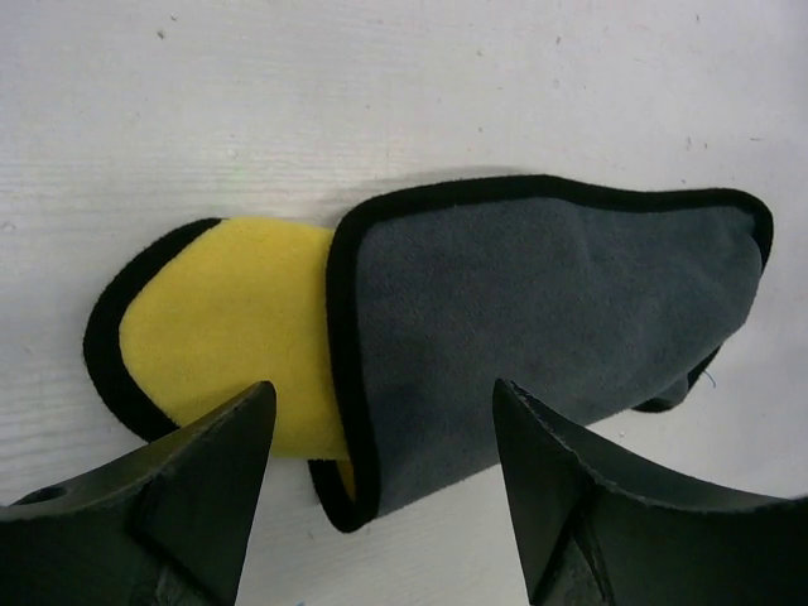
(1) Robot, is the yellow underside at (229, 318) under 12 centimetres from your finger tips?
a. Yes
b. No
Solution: a.
